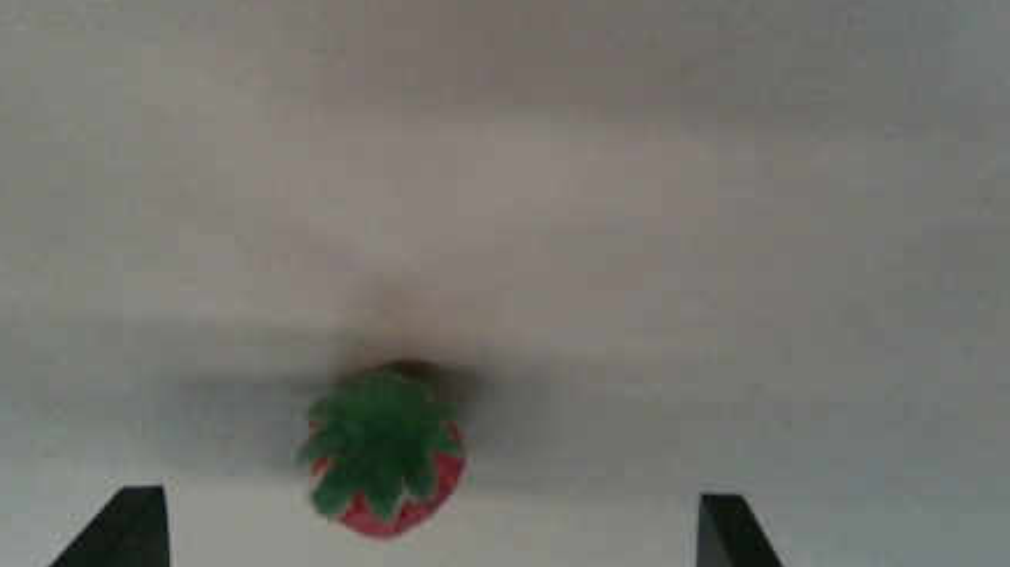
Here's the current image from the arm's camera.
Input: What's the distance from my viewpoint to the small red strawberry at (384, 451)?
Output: 16.7cm
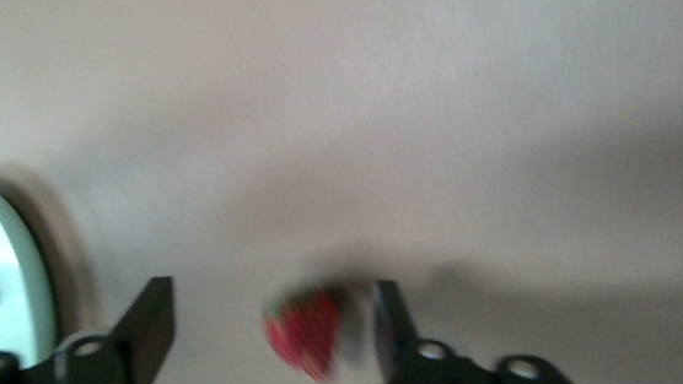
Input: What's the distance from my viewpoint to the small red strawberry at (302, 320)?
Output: 19.0cm
